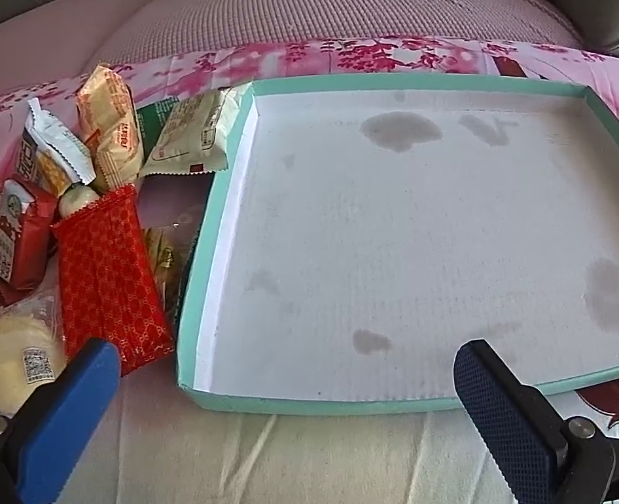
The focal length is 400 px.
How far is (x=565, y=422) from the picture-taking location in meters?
0.07

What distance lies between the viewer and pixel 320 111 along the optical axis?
0.958 ft

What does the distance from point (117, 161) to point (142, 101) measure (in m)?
0.16

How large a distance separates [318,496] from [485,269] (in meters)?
0.14

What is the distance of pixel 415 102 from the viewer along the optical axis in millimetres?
288

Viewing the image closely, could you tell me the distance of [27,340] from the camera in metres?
0.16

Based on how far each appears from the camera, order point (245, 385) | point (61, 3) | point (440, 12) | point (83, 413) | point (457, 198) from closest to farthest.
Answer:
point (83, 413) → point (245, 385) → point (457, 198) → point (440, 12) → point (61, 3)

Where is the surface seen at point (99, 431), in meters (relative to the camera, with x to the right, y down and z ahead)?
(-0.100, 0.090, 0.164)

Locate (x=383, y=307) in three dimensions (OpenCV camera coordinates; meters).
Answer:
(0.037, 0.028, 0.195)

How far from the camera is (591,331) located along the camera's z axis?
0.17 metres

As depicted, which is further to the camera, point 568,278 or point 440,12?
point 440,12

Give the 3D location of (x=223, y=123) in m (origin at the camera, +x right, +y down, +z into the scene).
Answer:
(-0.051, -0.076, 0.226)

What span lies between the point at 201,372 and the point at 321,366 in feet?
0.18

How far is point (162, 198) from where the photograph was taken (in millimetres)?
257

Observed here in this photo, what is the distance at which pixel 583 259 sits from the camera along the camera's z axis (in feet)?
0.65

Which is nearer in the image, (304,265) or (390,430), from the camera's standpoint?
(390,430)

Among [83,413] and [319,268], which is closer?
[83,413]

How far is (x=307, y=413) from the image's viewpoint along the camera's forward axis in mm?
161

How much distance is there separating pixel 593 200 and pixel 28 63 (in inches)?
31.40

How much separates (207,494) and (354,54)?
37.0 cm

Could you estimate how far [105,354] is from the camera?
94 mm

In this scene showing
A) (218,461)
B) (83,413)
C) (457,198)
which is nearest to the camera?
(83,413)

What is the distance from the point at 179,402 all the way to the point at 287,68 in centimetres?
29.7
